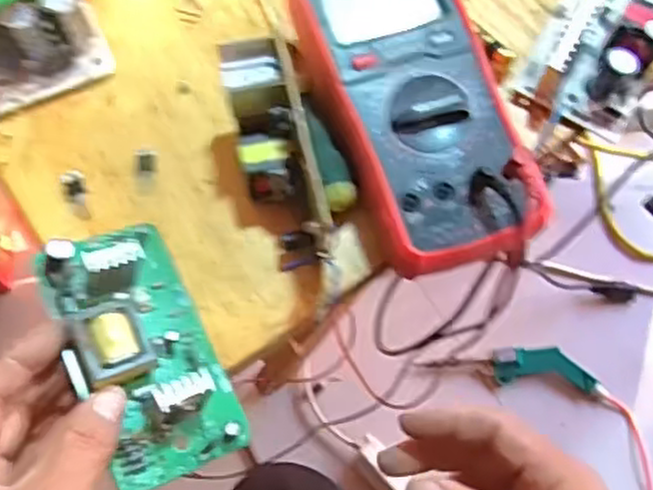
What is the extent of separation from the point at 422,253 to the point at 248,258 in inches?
3.72

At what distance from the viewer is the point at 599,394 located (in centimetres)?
88.4

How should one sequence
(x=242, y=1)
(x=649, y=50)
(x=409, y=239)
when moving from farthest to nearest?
(x=242, y=1) → (x=649, y=50) → (x=409, y=239)

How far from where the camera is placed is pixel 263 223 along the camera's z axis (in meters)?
0.401

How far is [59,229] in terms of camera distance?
40.0 cm

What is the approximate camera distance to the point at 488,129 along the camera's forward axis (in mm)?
377

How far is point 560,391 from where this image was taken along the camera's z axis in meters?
0.901

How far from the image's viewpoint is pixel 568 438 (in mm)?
895

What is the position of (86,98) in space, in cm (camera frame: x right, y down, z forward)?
(-13.9, -8.5, 43.1)

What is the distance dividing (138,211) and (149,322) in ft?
0.218

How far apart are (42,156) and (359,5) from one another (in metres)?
0.236

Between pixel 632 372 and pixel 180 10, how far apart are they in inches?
29.18

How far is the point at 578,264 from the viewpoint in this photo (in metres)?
0.994

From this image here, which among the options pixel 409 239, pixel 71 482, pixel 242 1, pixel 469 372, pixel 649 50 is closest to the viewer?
pixel 71 482

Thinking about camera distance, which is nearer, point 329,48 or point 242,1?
point 329,48

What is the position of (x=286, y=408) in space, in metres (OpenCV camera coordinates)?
(-0.048, 0.199, 0.909)

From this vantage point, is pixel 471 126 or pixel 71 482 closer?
pixel 71 482

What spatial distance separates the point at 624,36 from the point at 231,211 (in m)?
0.243

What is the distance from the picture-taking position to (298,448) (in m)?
0.843

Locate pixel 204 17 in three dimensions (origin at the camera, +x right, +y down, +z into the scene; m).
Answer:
(-0.075, -0.141, 0.453)

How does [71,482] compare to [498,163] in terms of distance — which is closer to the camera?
[71,482]

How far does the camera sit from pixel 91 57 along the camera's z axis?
0.437m

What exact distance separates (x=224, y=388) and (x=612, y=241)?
28.90 inches
